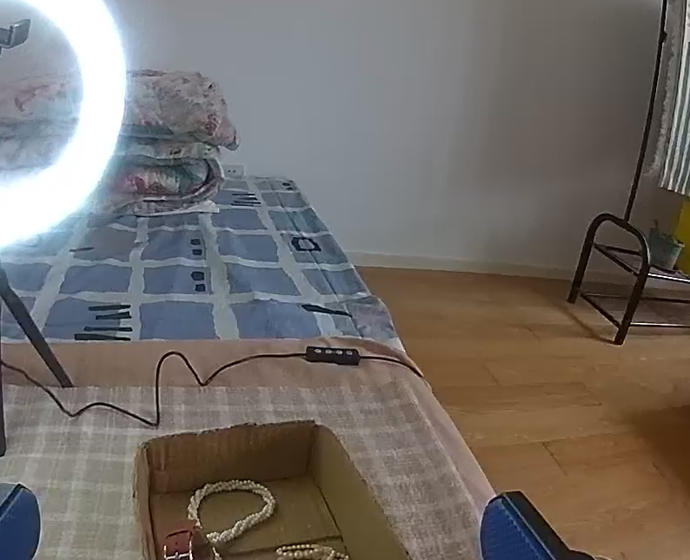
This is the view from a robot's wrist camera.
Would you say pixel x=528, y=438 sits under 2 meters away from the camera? yes
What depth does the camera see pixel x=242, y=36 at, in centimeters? Its depth is about 150.5 centimeters.
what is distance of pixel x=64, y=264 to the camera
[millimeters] It's roughly 877 millimeters from the lens.
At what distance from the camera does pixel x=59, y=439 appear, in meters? 0.459 meters or so.
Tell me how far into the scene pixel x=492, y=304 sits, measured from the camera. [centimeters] 179.3 centimeters.
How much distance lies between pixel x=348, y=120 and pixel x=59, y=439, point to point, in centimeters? Somewhere around 144.9 centimeters.
